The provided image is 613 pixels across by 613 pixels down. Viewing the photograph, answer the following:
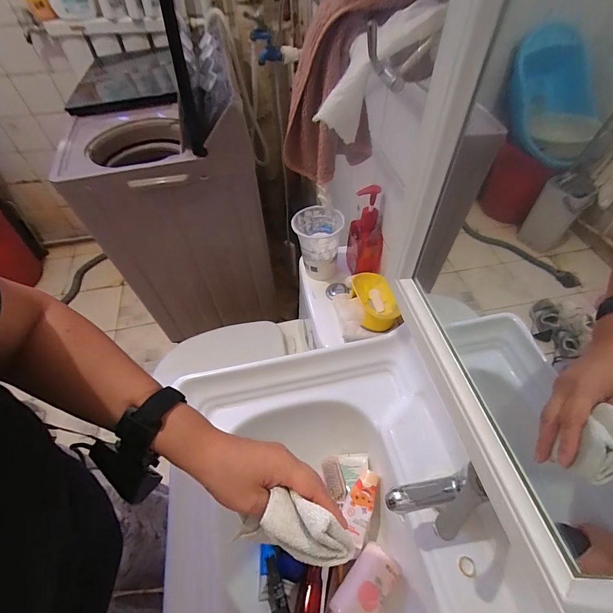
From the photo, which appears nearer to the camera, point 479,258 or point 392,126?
point 392,126

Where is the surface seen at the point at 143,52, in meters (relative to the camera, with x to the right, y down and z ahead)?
(-0.705, -1.100, 1.509)

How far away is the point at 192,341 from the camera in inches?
43.84

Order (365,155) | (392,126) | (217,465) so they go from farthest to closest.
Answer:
1. (392,126)
2. (365,155)
3. (217,465)

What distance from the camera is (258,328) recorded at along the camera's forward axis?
3.739 feet

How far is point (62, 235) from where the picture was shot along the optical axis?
2.294 metres

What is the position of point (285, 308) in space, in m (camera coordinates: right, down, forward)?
(-0.103, 0.015, 1.705)

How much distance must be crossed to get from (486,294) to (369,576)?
1758mm

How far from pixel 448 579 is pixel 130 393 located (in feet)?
1.608

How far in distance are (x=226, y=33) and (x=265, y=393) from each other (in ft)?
4.768

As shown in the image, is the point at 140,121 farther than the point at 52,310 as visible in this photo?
Yes

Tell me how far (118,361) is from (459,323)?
0.639 meters

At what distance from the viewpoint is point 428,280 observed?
1445mm

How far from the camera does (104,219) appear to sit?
989 mm

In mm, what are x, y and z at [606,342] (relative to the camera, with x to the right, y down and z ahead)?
(358, 44, 375)

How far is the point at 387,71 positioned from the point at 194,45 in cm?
134.8

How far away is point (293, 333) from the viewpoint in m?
1.196

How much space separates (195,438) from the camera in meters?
0.319

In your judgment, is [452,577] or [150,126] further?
[150,126]

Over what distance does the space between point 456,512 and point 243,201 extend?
1164 mm

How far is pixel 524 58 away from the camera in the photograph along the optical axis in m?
1.738

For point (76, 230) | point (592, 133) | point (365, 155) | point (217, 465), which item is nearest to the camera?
point (217, 465)

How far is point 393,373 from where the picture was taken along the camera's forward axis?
647 mm
